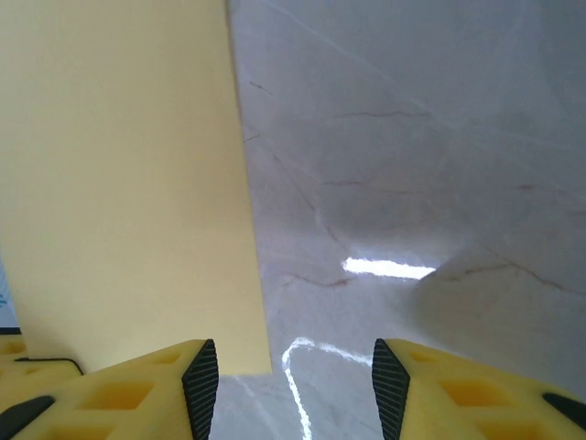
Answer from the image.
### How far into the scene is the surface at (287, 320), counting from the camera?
13.2 cm.

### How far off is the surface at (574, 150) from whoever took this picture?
6.2 cm.

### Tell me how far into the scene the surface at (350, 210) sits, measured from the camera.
9.5 cm.

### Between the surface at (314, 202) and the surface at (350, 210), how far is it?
1.1 cm.

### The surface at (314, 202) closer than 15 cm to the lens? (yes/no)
Yes.

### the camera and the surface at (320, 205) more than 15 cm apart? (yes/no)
No.

